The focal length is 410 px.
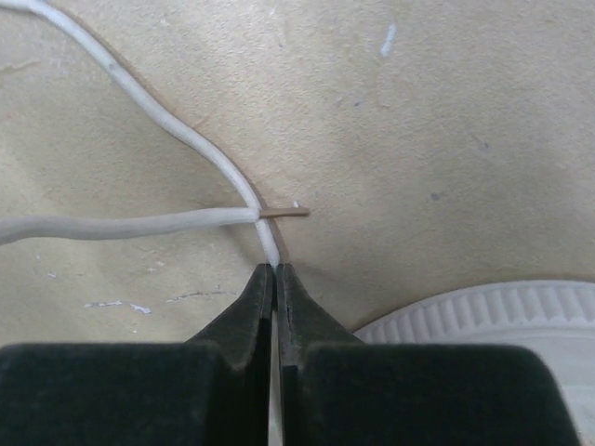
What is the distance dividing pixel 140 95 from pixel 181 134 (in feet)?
0.063

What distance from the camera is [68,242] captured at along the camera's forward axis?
0.530 ft

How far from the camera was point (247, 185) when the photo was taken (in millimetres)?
145

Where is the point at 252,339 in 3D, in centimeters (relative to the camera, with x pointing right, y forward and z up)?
(-0.9, 7.9, -2.3)

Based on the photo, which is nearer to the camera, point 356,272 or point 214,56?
point 214,56

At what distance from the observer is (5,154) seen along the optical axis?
0.495 ft

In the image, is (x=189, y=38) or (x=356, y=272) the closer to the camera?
(x=189, y=38)

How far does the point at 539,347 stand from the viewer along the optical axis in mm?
118

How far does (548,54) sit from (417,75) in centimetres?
3.8

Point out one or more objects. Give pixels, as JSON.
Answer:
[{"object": "lace", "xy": [156, 111]}]

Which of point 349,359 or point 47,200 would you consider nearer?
point 349,359

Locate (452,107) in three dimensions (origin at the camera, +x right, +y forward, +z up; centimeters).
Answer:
(4.9, 13.0, 3.7)

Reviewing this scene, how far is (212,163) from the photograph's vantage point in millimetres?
144

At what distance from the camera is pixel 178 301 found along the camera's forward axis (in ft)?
0.545

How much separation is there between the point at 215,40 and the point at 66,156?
0.072m

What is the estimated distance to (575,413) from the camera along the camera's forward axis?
108mm

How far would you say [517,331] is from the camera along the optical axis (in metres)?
0.124

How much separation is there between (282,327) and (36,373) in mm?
59
